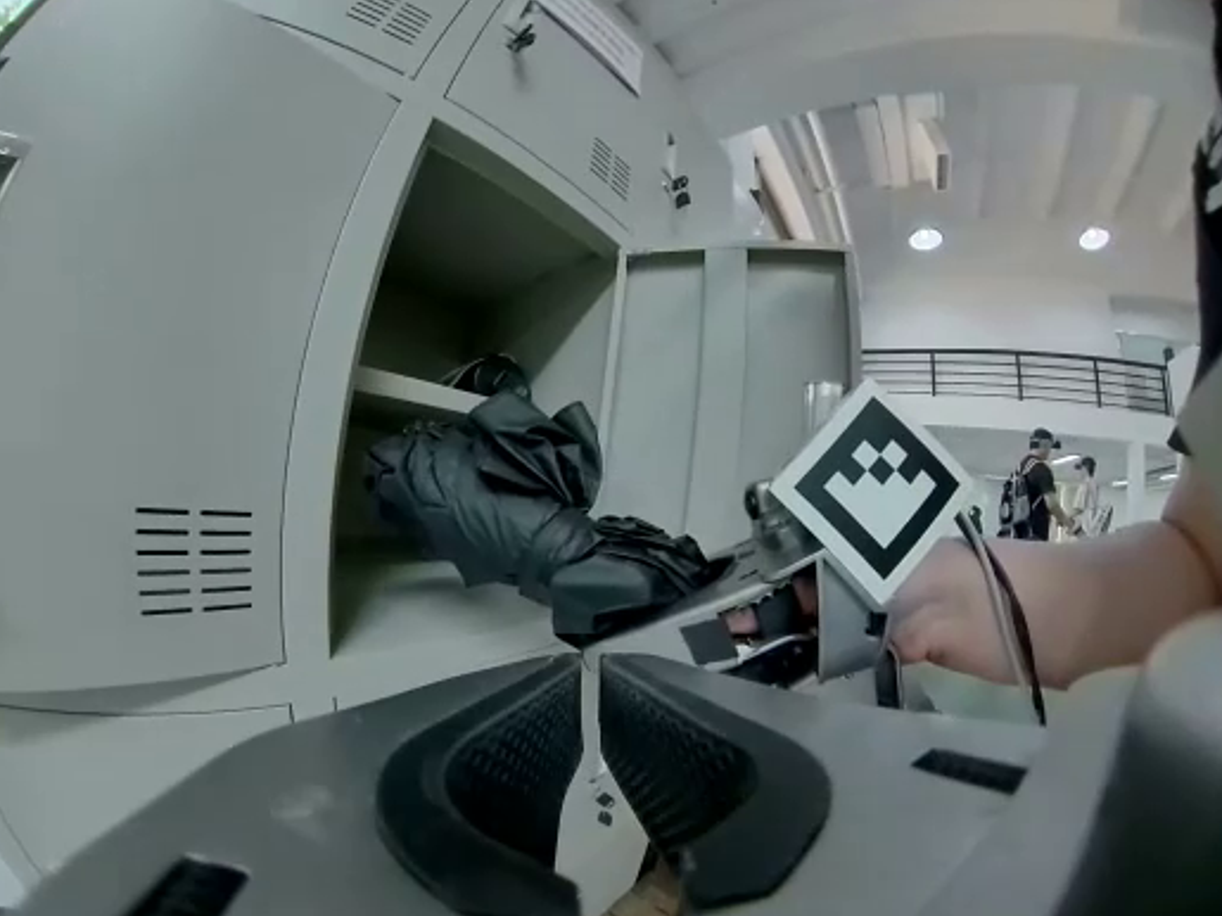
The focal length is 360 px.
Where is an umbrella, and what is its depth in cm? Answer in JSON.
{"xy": [516, 499], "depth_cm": 21.1}
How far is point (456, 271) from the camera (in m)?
0.48
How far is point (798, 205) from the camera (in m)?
3.58
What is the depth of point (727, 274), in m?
0.33
